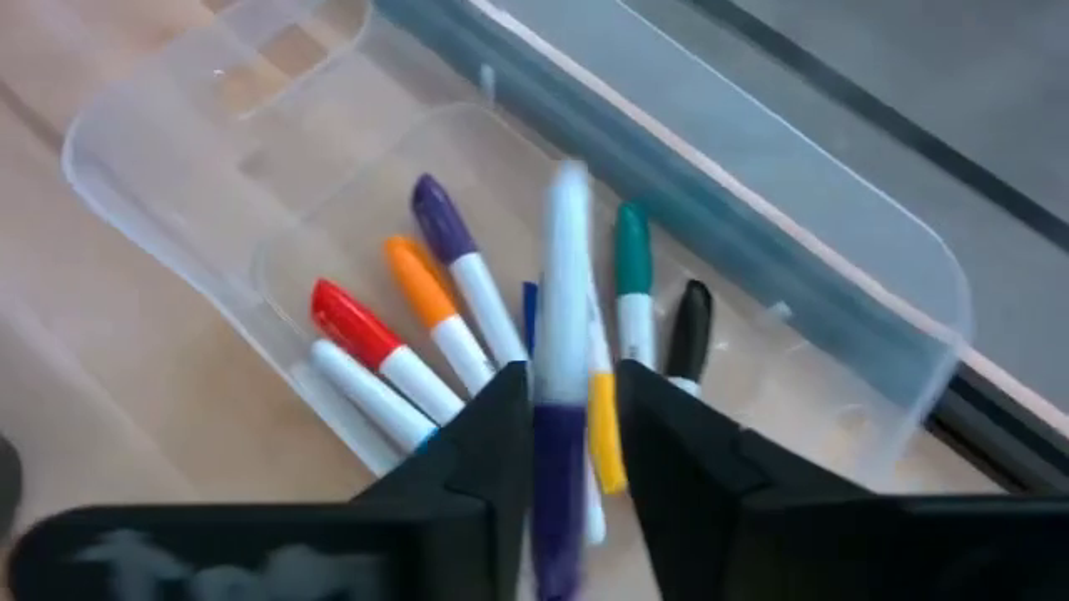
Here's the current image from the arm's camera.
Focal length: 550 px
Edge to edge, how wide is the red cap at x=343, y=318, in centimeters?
Just about 1.7 cm.
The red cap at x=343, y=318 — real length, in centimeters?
My estimate is 3.6 cm.
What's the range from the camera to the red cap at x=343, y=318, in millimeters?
It's 191 mm away.
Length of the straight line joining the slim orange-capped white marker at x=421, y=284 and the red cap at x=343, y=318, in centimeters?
Roughly 3.0 cm.
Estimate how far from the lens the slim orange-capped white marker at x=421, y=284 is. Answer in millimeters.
The camera is 198 mm from the slim orange-capped white marker at x=421, y=284.
